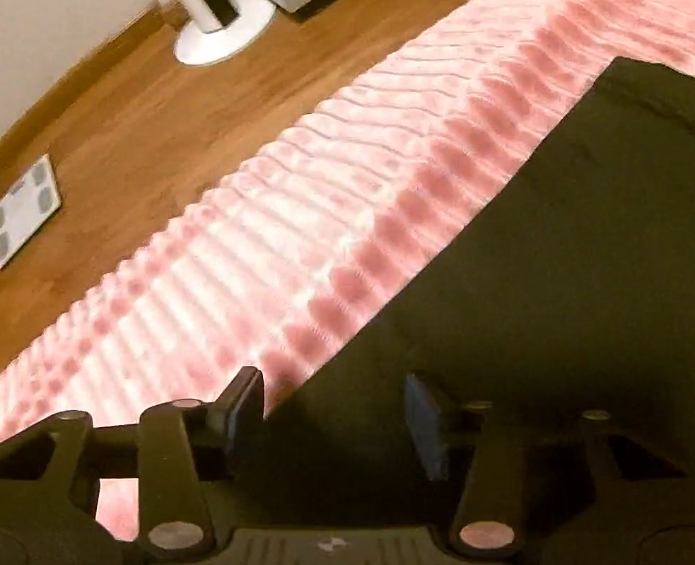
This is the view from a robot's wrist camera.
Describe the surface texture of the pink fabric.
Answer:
Ribbed and puckered
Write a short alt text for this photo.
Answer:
Gripper above dark and pink fabrics
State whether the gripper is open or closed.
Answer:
The gripper is open.
The pink bedspread located at column 396, row 148 is how far from the camera?
Answer:
22.3 cm
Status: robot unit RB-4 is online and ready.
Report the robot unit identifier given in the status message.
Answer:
The robot unit identifier is RB-4.
